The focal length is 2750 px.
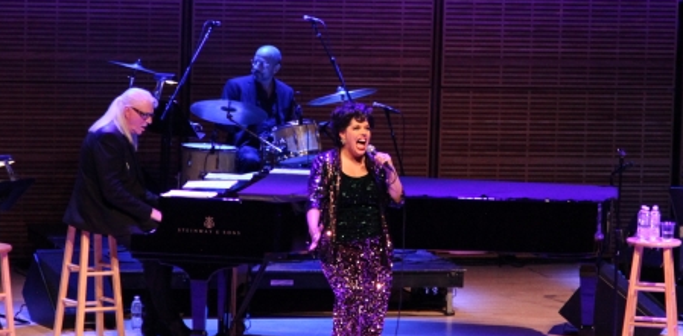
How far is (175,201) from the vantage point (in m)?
13.2

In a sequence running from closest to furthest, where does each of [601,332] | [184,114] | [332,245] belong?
1. [332,245]
2. [601,332]
3. [184,114]

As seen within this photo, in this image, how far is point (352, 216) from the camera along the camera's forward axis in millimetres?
12174

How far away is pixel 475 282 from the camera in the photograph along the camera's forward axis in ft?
62.3

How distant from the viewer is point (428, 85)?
20.4 metres

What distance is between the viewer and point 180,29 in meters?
19.8

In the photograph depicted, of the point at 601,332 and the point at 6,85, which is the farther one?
the point at 6,85

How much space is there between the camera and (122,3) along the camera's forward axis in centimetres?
1971

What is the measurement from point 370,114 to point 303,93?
25.6 ft

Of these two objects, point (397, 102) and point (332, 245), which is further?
point (397, 102)

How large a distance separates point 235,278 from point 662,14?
22.6 ft

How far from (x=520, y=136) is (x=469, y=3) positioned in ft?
3.64

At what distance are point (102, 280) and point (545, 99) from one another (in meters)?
6.05

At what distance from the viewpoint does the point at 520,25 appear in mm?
20401

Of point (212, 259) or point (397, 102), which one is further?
point (397, 102)

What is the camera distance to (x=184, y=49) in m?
19.9

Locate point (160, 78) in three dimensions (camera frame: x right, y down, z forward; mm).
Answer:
(-1158, -574, 17571)

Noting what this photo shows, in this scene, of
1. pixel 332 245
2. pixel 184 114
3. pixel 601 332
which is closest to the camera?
pixel 332 245

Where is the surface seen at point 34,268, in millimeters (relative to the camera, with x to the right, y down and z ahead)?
(-1757, 574, 15719)

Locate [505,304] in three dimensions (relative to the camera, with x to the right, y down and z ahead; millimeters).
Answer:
(1033, 861, 17264)

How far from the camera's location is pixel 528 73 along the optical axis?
20.5m

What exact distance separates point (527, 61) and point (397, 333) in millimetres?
5525

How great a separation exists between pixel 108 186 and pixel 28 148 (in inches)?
236
